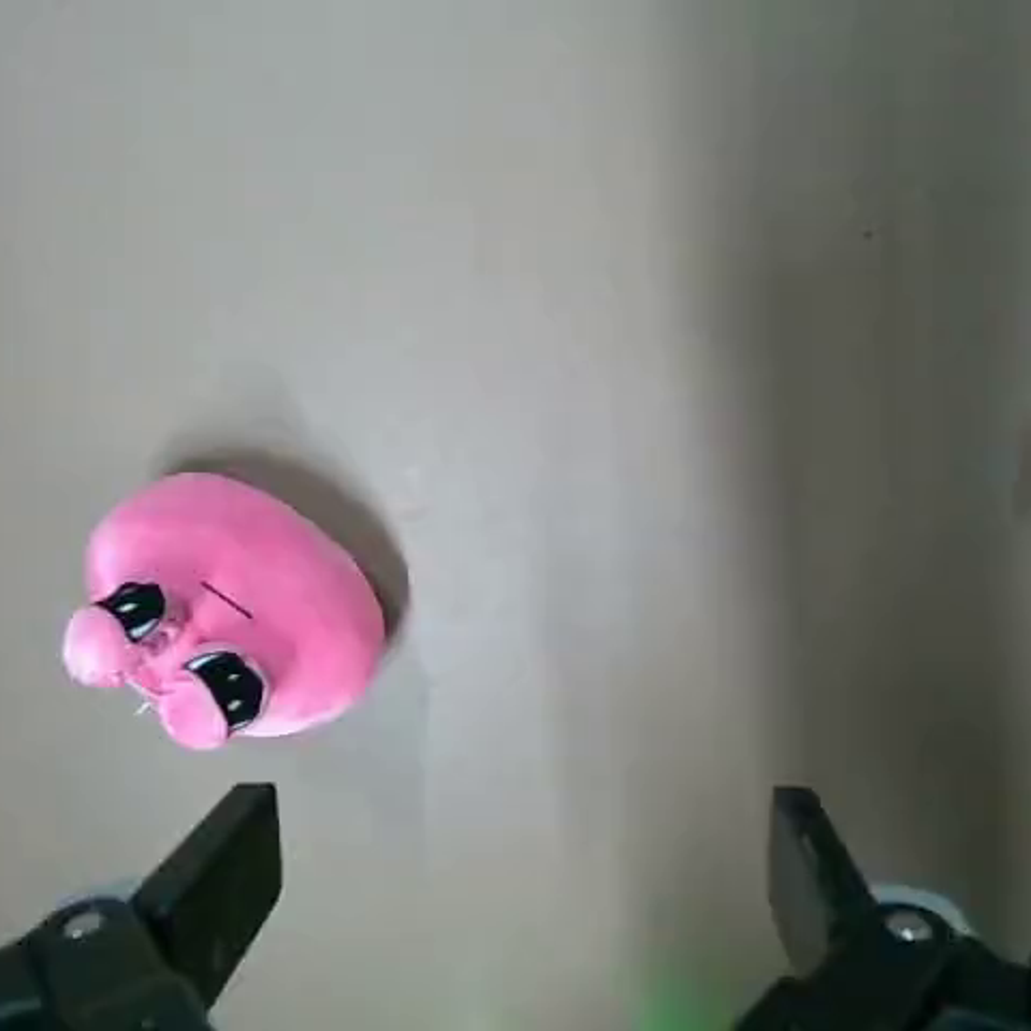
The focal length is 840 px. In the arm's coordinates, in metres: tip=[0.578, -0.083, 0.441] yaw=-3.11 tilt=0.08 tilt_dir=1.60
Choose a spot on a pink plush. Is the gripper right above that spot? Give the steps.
Pink plush: pixel (230, 613)
Going straight down, the gripper lands at: (573, 469)
Gap right in the image: about -0.201 m
Gap up in the image: about -0.067 m
Image right, in the arm's axes = (cos(yaw), sin(yaw)) = (cos(-3.11), sin(-3.11)) = (-1.000, -0.032)
Image up, in the arm's axes = (-sin(yaw), cos(yaw)) = (0.032, -1.000)
Move = gap right * image right + gap up * image up = -0.201 * (-1.000, -0.032) + (-0.067) * (0.032, -1.000) = (0.199, 0.073) m
Goal = tip + move = (0.578, -0.083) + (0.199, 0.073) = (0.777, -0.010) m
Length of the move = sqrt(0.199^2 + 0.073^2) = 0.212 m
Lined up (within 0.02 m)? 0.212 >= 0.02, so no
